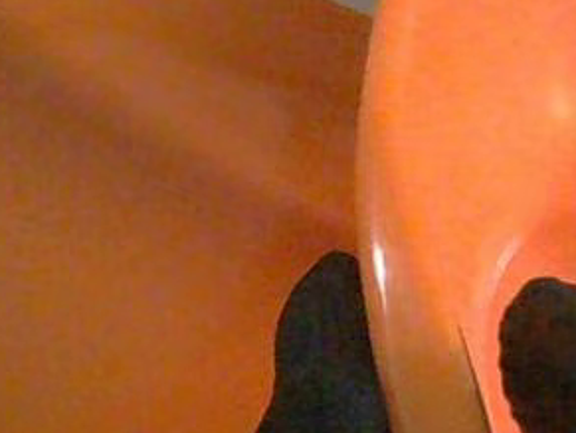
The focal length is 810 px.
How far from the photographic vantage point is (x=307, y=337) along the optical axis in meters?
0.075

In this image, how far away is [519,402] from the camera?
8.0 centimetres

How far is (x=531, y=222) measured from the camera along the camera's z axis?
15.1 cm

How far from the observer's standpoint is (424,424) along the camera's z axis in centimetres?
7.0

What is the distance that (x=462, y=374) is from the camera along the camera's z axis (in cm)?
7.4

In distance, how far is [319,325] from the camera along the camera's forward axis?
0.077 metres

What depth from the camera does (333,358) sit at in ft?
0.236
